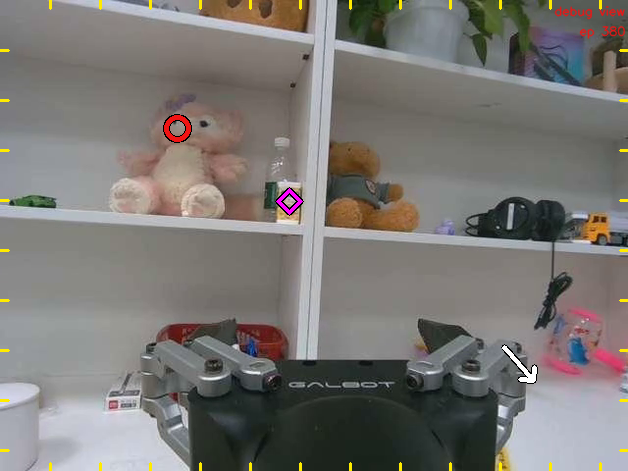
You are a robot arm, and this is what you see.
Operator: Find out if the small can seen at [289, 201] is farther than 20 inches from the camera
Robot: Yes.
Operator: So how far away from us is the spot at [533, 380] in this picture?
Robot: 37.7 inches.
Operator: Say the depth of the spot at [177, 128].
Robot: 29.9 inches.
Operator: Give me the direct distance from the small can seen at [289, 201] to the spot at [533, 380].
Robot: 30.5 inches.
